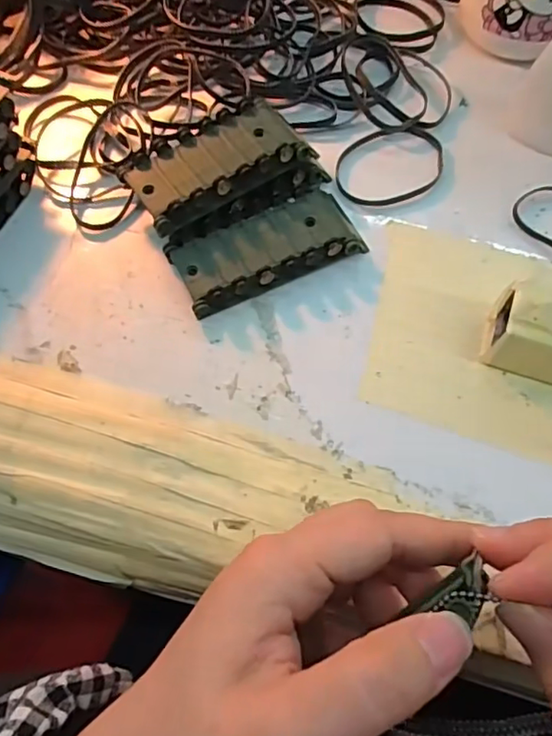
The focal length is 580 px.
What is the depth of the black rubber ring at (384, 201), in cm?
32.8
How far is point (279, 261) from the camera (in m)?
0.29
